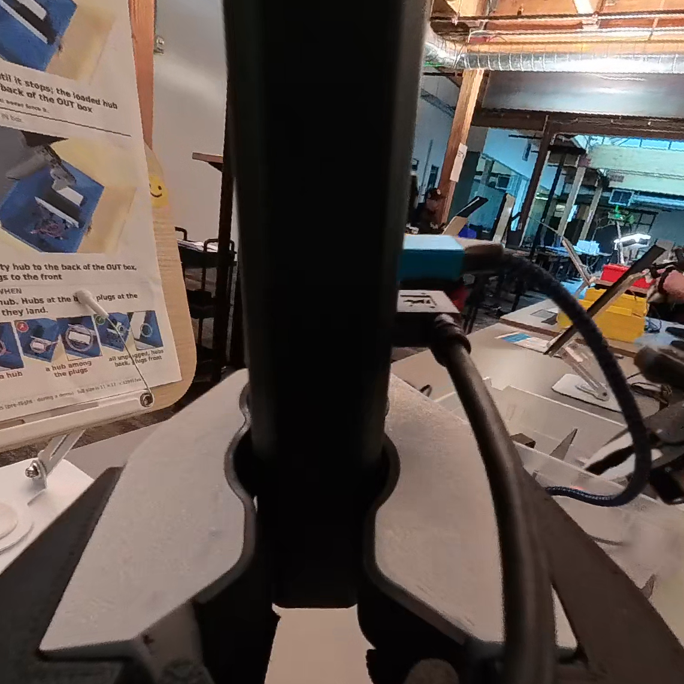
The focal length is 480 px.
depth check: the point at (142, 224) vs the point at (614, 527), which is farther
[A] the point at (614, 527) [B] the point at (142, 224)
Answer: A
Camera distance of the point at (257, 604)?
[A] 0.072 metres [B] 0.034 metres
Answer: A
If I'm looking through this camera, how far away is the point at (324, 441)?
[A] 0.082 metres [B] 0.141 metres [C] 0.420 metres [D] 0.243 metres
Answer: A
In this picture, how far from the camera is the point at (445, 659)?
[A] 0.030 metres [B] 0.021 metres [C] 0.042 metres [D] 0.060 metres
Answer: D
